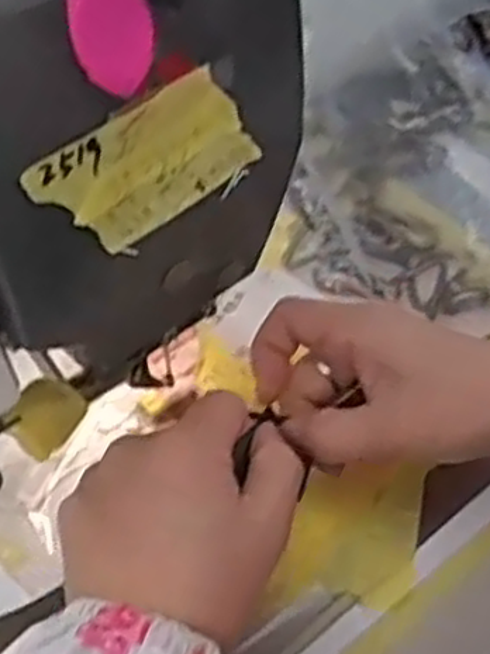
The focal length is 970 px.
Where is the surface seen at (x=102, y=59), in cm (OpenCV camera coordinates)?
(-3.4, -6.3, 23.3)

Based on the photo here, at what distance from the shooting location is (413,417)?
0.361 meters

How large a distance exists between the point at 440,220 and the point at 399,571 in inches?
7.68

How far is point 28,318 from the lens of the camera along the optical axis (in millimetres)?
272

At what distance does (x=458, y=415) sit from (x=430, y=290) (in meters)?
0.121

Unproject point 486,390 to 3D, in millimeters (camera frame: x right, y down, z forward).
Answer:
(91, 24, 363)

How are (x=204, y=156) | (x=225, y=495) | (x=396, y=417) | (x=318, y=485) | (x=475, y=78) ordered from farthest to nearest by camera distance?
(x=475, y=78) → (x=318, y=485) → (x=396, y=417) → (x=225, y=495) → (x=204, y=156)

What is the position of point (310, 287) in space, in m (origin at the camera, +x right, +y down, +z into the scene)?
(0.033, -0.019, 0.485)

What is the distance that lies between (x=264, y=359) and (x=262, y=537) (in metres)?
0.087

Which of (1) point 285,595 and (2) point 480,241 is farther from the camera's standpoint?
(2) point 480,241

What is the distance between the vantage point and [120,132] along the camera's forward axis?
9.84 inches

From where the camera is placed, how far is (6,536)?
39.6cm

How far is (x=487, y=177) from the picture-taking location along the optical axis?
52.1 cm

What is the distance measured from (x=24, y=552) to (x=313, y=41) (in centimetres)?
37.6

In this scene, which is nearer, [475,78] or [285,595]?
[285,595]

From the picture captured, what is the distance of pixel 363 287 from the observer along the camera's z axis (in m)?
0.473

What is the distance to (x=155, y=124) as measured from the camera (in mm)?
257

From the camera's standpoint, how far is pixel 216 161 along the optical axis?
0.276 metres

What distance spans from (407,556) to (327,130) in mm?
249

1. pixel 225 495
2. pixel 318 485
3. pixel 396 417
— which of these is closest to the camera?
pixel 225 495

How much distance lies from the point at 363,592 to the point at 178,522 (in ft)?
0.335

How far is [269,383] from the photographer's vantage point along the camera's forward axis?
39.0 cm

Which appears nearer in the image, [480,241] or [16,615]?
[16,615]
